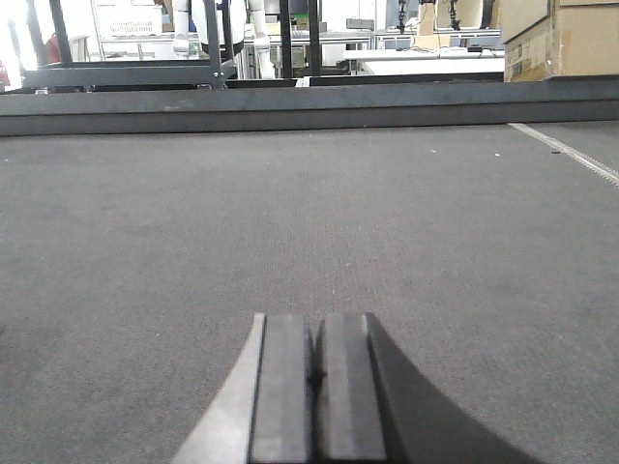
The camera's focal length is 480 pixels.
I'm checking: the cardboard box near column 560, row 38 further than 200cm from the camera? no
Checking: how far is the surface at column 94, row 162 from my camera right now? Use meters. 0.774m
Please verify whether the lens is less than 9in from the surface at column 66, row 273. no
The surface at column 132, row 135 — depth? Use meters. 0.940m
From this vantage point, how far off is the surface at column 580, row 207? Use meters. 0.552m
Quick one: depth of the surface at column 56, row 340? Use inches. 13.9in
